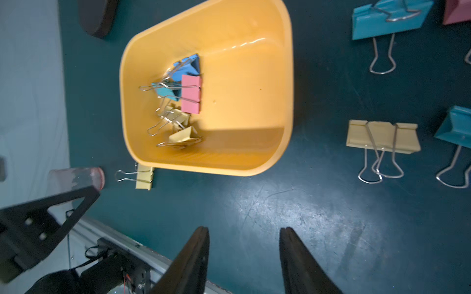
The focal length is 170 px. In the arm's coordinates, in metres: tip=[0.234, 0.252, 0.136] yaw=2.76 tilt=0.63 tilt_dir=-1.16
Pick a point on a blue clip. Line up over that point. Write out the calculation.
Blue clip: at (391, 16)
Where the gripper would land: (287, 184)
Offset right in the picture ≈ 0.091 m
Offset up in the picture ≈ 0.154 m
Picture right, in the arm's axes = (cos(yaw), sin(yaw)) = (cos(2.76), sin(2.76)) = (-0.928, 0.372)
Picture up, in the arm's axes = (-sin(yaw), cos(yaw)) = (-0.372, -0.928)
Move = offset right * picture right + offset up * picture up = 0.091 * (-0.928, 0.372) + 0.154 * (-0.372, -0.928) = (-0.142, -0.109) m
Target = tip + move = (0.234, 0.252) + (-0.142, -0.109) = (0.092, 0.143) m
Distance to move = sqrt((-0.142)^2 + (-0.109)^2) = 0.179 m
Lined up before moving (within 0.02 m)? 0.179 >= 0.02, so no
